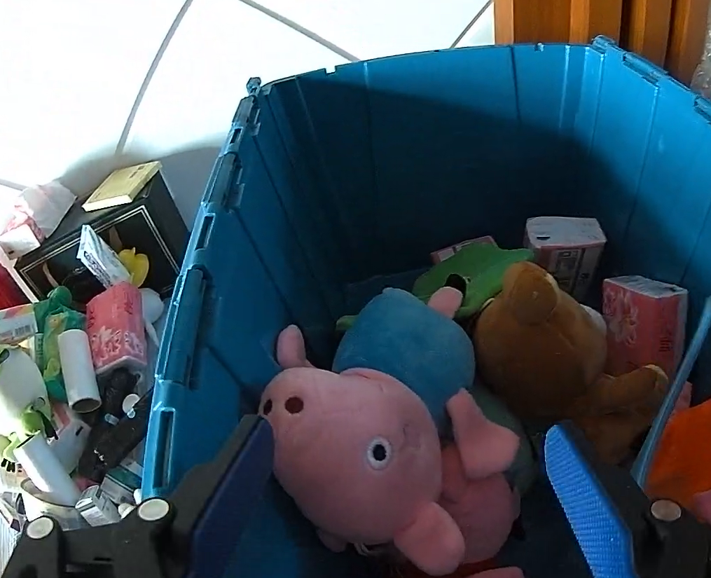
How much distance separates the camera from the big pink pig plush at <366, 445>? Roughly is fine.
Approx. 18cm

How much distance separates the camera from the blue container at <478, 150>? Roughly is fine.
Approx. 47cm

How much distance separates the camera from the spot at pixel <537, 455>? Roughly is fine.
Approx. 32cm

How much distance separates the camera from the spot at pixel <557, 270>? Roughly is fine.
Approx. 43cm

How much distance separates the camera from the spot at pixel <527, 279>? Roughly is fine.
Approx. 26cm

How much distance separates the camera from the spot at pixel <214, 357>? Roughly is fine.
Approx. 18cm

